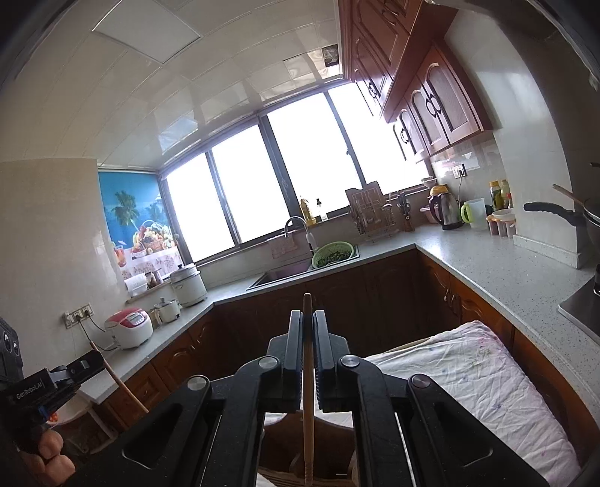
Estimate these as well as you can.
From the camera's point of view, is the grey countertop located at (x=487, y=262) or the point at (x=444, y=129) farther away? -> The point at (x=444, y=129) is farther.
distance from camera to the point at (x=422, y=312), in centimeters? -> The depth is 130.1cm.
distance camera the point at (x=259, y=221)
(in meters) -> The point at (x=259, y=221) sits about 2.197m away.
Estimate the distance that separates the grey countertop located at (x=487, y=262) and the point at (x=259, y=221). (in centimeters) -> About 193.7cm apart.
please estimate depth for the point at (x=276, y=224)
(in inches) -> I'd say 85.4in.
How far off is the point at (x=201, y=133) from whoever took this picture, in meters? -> 1.928m from the camera.
